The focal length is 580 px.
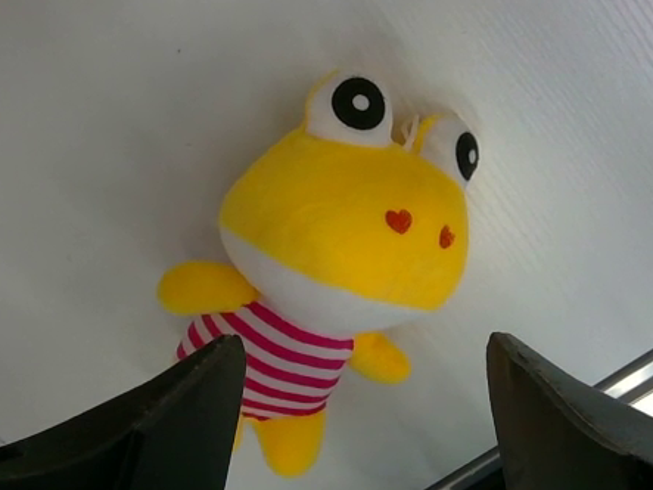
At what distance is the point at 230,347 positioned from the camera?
0.137 metres

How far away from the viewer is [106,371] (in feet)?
1.210

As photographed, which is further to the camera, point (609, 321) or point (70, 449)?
point (609, 321)

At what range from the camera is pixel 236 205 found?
0.262m

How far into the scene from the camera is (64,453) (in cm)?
7.5

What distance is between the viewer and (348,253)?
0.242 meters

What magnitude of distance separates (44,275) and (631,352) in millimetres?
356

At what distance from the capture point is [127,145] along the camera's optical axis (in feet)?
1.060

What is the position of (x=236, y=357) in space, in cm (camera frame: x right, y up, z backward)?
(-2.2, -2.8, -14.2)

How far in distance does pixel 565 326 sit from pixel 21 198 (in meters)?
0.324

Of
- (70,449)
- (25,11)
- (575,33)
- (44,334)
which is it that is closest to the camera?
(70,449)

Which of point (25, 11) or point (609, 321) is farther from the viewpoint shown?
point (609, 321)

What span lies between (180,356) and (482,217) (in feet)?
0.583

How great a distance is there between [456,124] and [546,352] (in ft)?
0.500

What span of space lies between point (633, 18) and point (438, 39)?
0.096 metres

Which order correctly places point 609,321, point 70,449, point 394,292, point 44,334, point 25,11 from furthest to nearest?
1. point 44,334
2. point 609,321
3. point 25,11
4. point 394,292
5. point 70,449

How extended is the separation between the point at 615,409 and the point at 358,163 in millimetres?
172

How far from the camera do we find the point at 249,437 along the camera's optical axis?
1.230ft

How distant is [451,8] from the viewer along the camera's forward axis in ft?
0.942

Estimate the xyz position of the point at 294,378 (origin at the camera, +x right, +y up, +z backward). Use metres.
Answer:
(-0.016, -0.068, -0.290)

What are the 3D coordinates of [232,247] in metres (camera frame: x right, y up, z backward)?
(-0.043, -0.001, -0.267)

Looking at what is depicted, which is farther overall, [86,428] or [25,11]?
[25,11]

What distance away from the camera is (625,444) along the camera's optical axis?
2.89 inches
